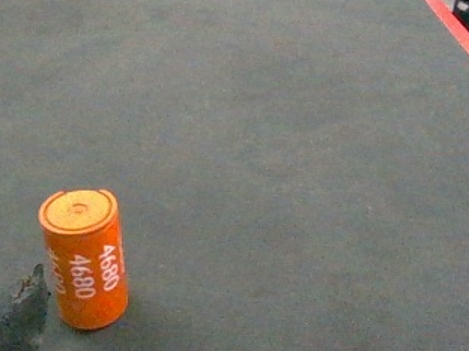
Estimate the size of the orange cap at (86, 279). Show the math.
Real span ≈ 9.1 cm
Endpoints: (75, 189), (93, 330)
Span in the image = sqrt((93 - 75)^2 + (330 - 189)^2) = 142 px
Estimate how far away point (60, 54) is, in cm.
79.9
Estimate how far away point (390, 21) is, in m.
0.942
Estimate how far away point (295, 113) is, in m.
0.660
